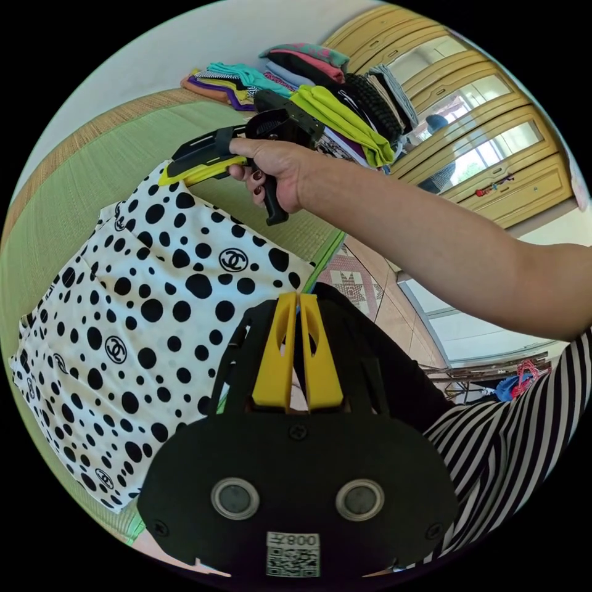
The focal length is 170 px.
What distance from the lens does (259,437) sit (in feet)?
0.149

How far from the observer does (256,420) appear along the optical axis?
50mm

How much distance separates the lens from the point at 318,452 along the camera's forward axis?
0.041m

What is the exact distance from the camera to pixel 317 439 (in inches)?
1.77

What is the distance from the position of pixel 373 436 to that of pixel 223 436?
5.0cm

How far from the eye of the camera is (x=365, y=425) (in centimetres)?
4.7

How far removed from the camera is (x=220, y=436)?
4.4cm

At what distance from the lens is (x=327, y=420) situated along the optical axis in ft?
0.166

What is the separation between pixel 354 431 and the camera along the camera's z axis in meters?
0.046

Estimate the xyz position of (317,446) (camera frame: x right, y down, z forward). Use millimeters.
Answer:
(6, 46, 43)

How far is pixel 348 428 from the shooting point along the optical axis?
0.156 feet

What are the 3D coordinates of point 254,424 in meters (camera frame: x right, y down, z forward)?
(-0.014, 0.042, 0.049)

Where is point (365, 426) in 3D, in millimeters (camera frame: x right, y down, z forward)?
(23, 42, 47)
